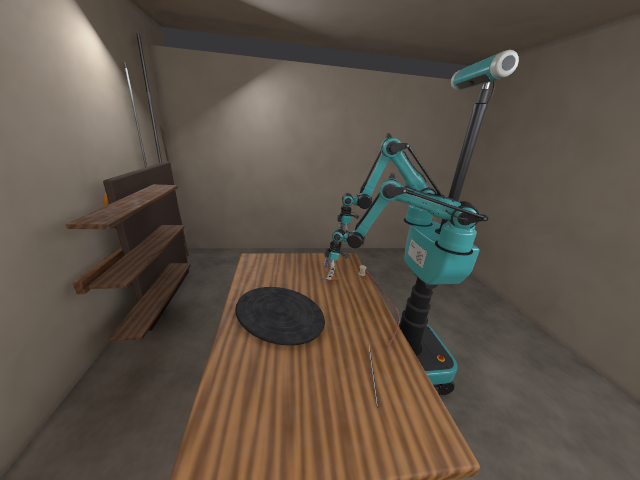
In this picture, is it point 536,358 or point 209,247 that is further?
point 209,247

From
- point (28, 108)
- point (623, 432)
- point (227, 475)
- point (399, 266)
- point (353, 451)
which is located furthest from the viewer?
point (399, 266)

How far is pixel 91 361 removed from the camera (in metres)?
1.694

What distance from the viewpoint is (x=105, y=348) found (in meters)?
1.817

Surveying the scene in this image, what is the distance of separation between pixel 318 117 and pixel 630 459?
11.510ft

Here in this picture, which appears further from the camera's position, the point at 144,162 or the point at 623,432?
the point at 144,162

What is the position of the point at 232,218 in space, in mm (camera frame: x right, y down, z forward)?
(-1137, -279, 3225)

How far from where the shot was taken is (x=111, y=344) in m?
1.852

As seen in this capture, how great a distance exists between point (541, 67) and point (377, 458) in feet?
11.126

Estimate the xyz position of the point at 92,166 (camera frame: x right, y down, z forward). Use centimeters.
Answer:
(-155.3, -50.2, 169.5)

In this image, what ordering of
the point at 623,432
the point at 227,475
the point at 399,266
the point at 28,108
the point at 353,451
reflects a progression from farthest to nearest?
the point at 399,266 → the point at 623,432 → the point at 28,108 → the point at 353,451 → the point at 227,475

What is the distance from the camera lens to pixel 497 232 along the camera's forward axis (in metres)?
2.817

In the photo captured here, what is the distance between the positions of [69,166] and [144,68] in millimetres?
1254

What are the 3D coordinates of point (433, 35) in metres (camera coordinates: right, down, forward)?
(1.077, -1.940, 2.354)

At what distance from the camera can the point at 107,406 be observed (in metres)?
1.459

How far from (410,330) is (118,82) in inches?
112.61

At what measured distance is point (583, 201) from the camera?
2.016 m

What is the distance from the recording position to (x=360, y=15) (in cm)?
206.0

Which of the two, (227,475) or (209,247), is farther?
(209,247)

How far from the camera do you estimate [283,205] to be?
3247mm

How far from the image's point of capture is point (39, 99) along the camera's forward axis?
1322 millimetres

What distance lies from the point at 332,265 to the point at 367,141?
2.191 m

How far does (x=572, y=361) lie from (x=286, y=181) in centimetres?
320.2
